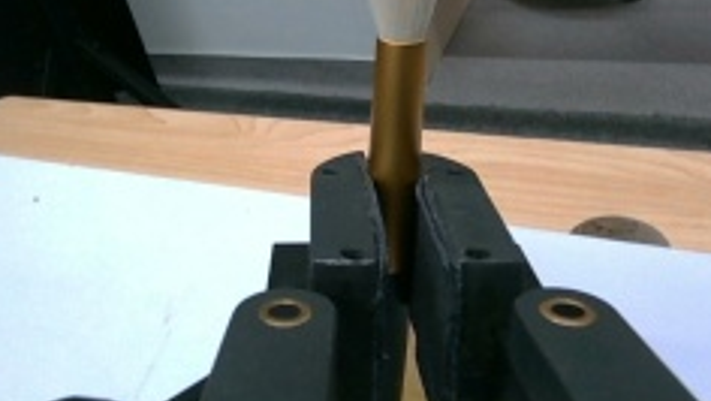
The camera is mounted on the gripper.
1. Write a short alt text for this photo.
A black gripper holds a gold and white brush upright above a table with a white surface and a wooden edge.
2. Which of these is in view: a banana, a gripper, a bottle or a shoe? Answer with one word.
Gripper
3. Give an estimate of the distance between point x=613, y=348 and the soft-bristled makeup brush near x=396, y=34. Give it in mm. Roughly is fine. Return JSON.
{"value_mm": 49}
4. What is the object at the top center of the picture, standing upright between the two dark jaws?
It looks like a brush with a gold-colored metal section and a pale top.
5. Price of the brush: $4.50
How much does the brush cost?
$4.50
